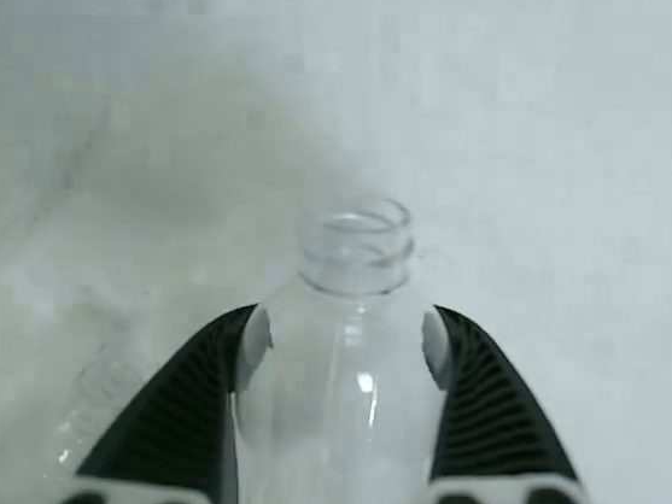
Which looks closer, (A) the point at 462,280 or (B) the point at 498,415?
(B) the point at 498,415

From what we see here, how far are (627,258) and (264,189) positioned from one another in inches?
3.96

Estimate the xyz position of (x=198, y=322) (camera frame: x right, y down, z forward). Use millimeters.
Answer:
(-41, 21, 164)

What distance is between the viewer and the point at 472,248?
148 mm

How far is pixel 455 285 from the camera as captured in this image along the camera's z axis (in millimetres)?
152

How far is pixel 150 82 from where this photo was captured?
14.1cm

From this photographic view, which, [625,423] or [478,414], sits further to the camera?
[625,423]

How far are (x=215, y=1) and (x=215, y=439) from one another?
0.101 m

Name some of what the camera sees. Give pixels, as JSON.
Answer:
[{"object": "glossy clear plastic bottle", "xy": [343, 421]}]

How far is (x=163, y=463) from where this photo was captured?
3.42 inches

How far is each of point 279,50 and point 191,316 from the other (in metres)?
0.080

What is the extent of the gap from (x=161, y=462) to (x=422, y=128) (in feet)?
0.319

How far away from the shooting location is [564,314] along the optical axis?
0.153m

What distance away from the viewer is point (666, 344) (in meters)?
0.155

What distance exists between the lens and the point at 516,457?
3.42 inches

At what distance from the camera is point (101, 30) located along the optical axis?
138 millimetres

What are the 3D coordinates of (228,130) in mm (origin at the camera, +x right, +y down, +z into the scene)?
(-28, -31, 142)
